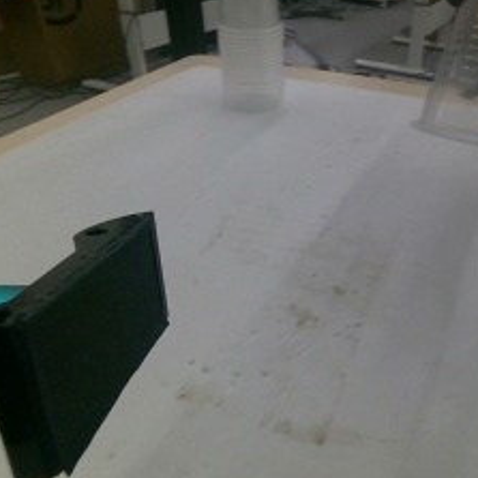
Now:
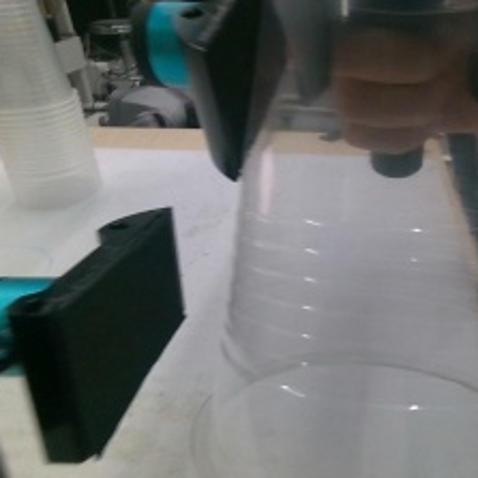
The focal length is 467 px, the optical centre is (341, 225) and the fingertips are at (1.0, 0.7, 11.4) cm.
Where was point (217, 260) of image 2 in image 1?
[370, 162]
